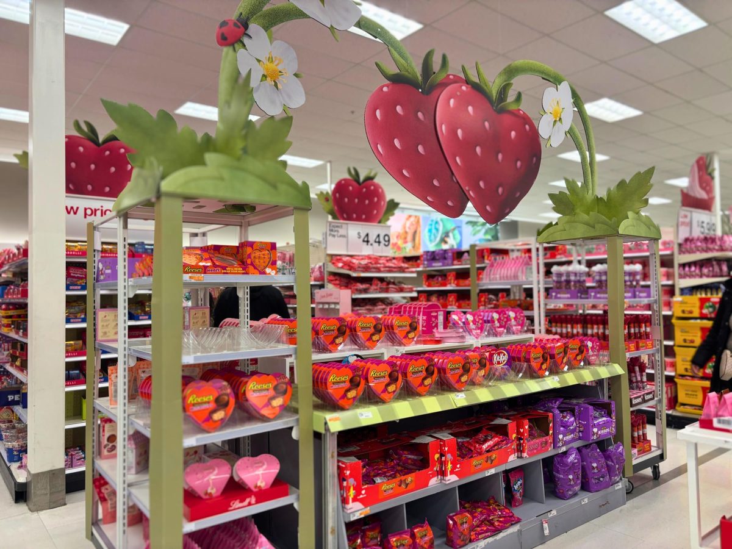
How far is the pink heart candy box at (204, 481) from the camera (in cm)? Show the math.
Edges: (183, 475), (231, 475)
True size ≈ 20.4 cm
Size in pixels = 231 - 183 = 48 px
Focal length ≈ 560 px
Distance from the camera = focal length · true size / size in pixels = 560 · 20.4 / 48 = 238.0 cm
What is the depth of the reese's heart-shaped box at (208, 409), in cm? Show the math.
Edges: (211, 379), (211, 432)
True size ≈ 22.2 cm
Size in pixels = 432 - 379 = 53 px
Distance from the camera = focal length · true size / size in pixels = 560 · 22.2 / 53 = 234.6 cm
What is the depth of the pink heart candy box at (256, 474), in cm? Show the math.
Edges: (232, 471), (279, 471)
True size ≈ 21.1 cm
Size in pixels = 279 - 232 = 47 px
Distance from the camera = focal length · true size / size in pixels = 560 · 21.1 / 47 = 251.4 cm
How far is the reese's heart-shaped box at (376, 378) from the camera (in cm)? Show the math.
Edges: (351, 363), (396, 364)
True size ≈ 23.2 cm
Size in pixels = √((396 - 351)² + (364 - 363)²) = 45 px
Distance from the camera = focal length · true size / size in pixels = 560 · 23.2 / 45 = 288.7 cm
